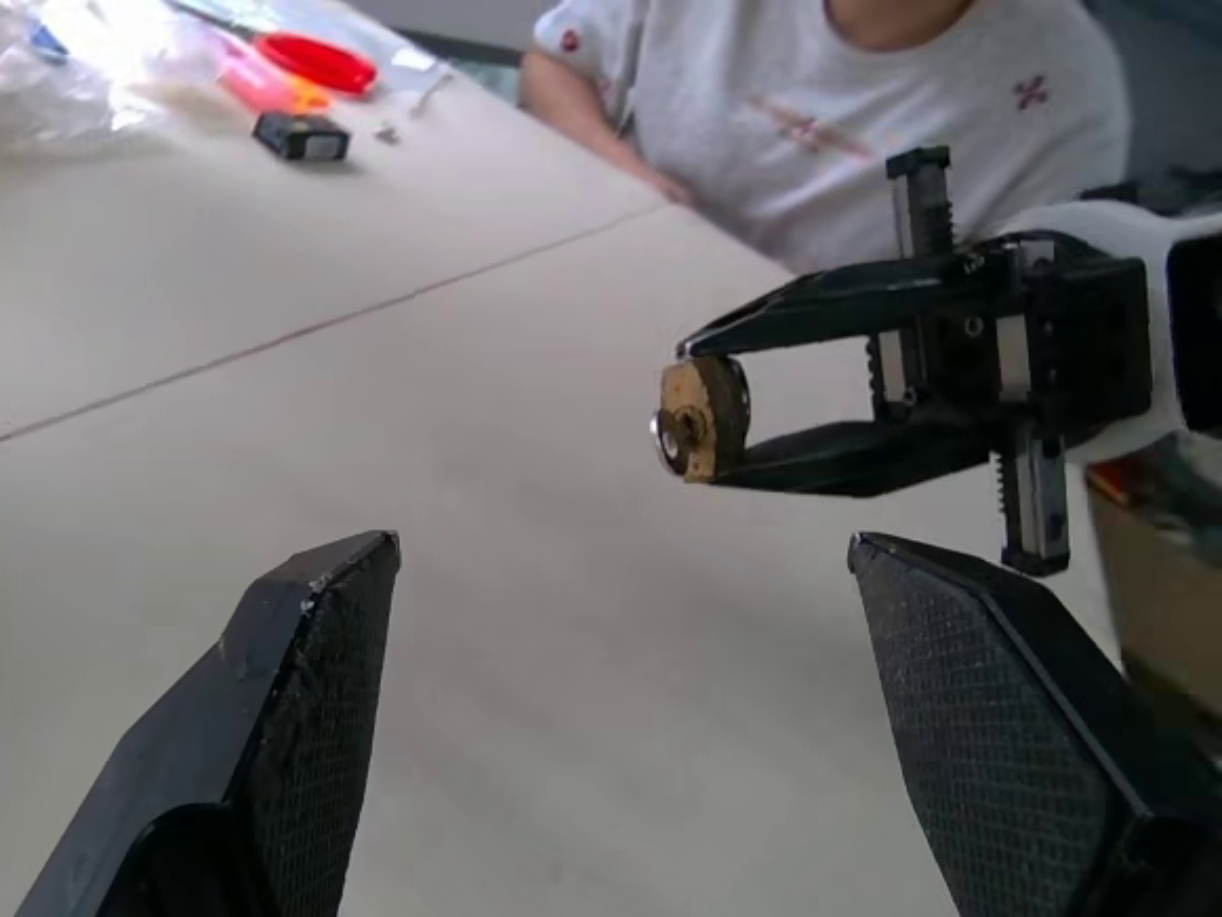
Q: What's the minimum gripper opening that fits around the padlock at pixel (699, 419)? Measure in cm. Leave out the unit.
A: 2.1
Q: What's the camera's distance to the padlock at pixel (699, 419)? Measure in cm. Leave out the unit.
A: 17.7
